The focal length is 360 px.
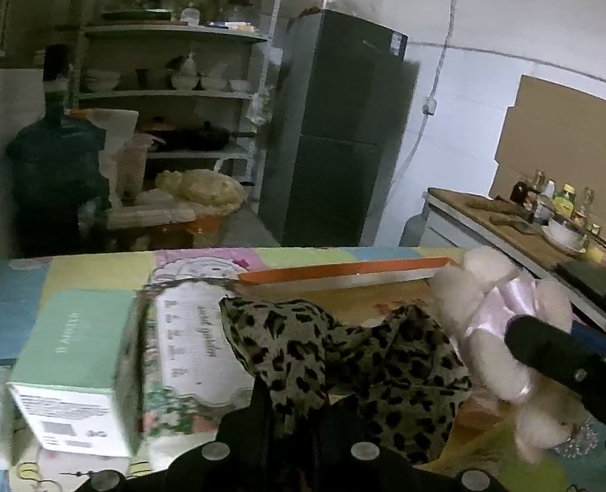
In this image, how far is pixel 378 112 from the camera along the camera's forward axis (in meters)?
1.985

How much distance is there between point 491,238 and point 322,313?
1.074 meters

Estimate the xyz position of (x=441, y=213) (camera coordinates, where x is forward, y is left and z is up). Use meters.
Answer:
(1.268, -0.515, 0.129)

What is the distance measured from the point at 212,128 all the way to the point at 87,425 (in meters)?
2.018

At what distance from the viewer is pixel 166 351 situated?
0.188 meters

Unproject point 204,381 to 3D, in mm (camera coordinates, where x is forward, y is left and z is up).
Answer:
(172, 51, -70)

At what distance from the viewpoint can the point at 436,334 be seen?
0.412 feet

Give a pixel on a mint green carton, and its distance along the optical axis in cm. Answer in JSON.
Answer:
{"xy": [80, 383], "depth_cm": 14.1}

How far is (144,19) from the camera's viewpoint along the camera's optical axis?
1.412 meters

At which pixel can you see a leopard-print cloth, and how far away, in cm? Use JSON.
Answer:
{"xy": [342, 377], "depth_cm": 11.5}

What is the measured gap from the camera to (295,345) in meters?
0.105

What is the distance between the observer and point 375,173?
222.2 cm

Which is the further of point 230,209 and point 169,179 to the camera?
point 169,179

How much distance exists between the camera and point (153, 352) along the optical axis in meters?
0.186

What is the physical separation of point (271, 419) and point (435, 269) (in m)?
0.408

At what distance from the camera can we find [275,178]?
214.5 centimetres

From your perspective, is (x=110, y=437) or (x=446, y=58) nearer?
(x=110, y=437)

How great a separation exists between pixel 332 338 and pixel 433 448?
5.3 centimetres

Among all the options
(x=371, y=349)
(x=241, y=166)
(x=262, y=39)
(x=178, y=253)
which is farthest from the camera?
(x=241, y=166)
